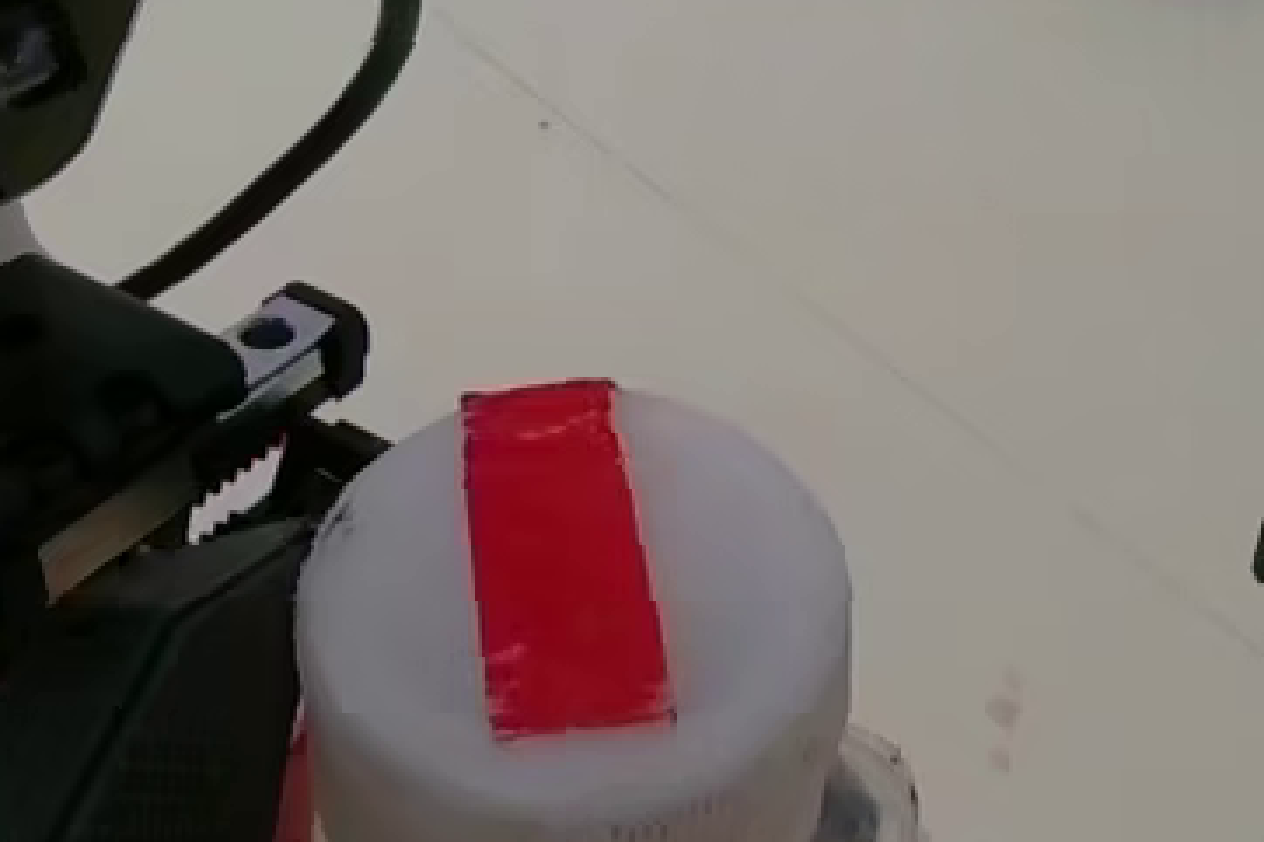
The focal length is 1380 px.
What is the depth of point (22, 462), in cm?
12.9
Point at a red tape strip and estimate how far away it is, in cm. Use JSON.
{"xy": [563, 588], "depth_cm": 9.7}
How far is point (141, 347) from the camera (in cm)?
14.1
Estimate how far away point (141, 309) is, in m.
0.145
